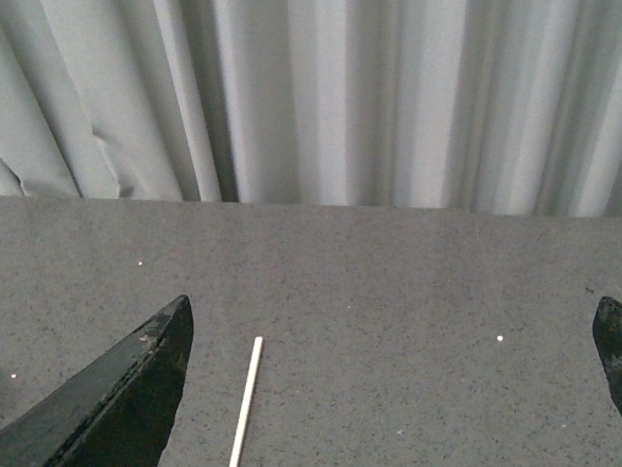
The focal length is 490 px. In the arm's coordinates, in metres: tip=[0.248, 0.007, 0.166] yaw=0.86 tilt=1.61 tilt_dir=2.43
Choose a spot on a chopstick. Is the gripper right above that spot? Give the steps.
Chopstick: at (245, 410)
Where the gripper would land: below the image
Offset right in the image ≈ -0.097 m
Offset up in the image ≈ 0.196 m
Image right, in the arm's axes = (cos(yaw), sin(yaw)) = (cos(0.86), sin(0.86)) = (0.652, 0.758)
Image up, in the arm's axes = (-sin(yaw), cos(yaw)) = (-0.758, 0.652)
Move = offset right × image right + offset up × image up = -0.097 × (0.652, 0.758) + 0.196 × (-0.758, 0.652) = (-0.212, 0.054) m
New position = tip + move = (0.248, 0.007) + (-0.212, 0.054) = (0.036, 0.061) m
Distance to move = √((-0.212)² + 0.054²) = 0.219 m
Lined up (within 0.02 m)? 0.219 ≥ 0.02, so no
